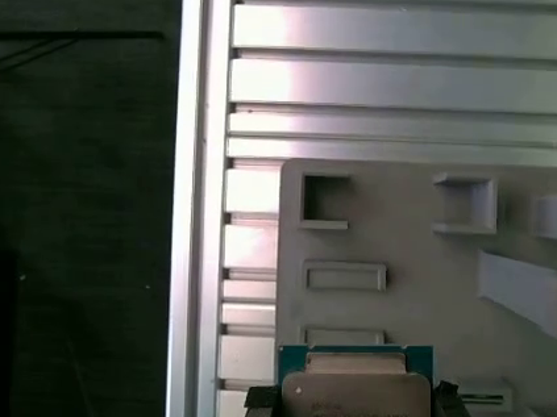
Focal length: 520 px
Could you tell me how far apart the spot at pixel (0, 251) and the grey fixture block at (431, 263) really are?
Around 1180 mm.
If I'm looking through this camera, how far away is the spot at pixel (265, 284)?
Around 378 mm.
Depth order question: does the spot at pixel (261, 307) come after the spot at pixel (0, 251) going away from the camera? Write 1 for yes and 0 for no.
0
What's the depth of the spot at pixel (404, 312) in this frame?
Around 360 mm.
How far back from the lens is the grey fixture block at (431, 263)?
Around 359 mm.
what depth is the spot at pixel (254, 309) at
Around 378 mm.
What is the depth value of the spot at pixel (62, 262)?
Around 1267 mm.
